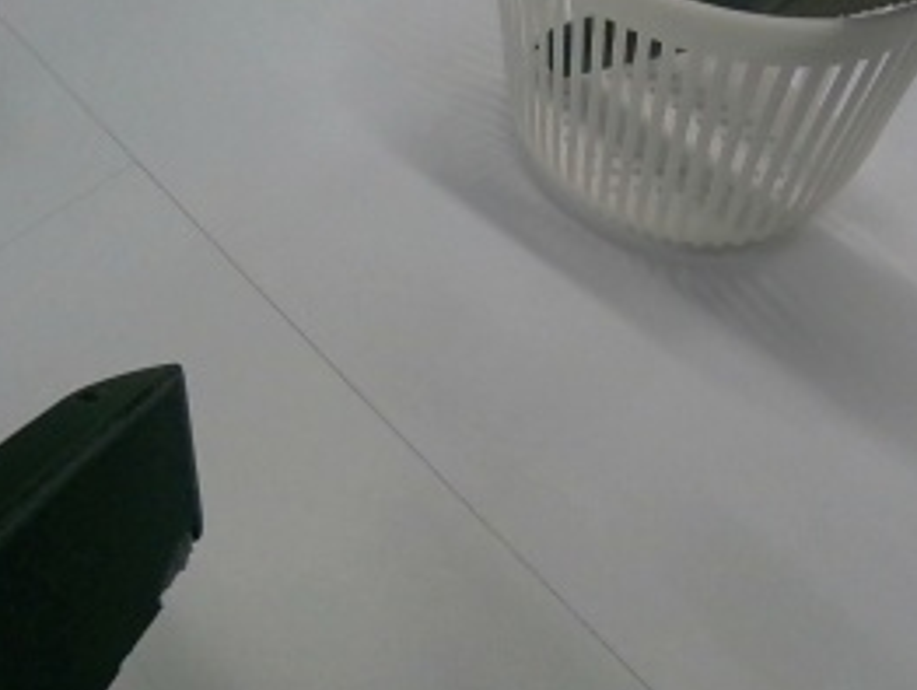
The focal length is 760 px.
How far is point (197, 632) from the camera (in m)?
0.203
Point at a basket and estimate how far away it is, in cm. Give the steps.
Pixel: (698, 138)
Edges: (509, 91), (904, 91)
Apparent span = 904 - 509 = 395 px
True span: about 11.8 cm
Depth = focal length * true span / apparent span = 760 * 11.8 / 395 = 22.7 cm
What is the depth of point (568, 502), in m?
0.216
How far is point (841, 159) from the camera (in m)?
0.225
